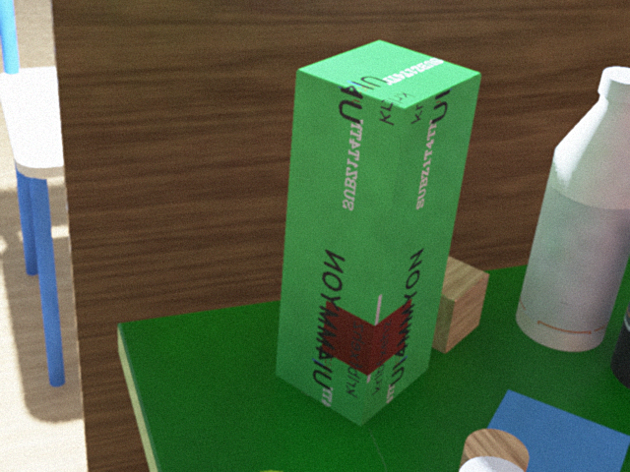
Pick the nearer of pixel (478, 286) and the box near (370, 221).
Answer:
The box near (370, 221) is nearer.
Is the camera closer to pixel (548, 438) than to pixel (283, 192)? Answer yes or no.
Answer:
yes
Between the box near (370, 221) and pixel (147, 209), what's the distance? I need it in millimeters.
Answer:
430 mm
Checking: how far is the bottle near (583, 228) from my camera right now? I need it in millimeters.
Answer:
Its depth is about 597 mm.
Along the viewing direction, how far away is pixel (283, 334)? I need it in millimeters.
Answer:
Roughly 578 mm.
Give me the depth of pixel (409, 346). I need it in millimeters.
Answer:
574 mm from the camera.
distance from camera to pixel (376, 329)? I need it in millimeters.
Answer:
The depth is 525 mm.
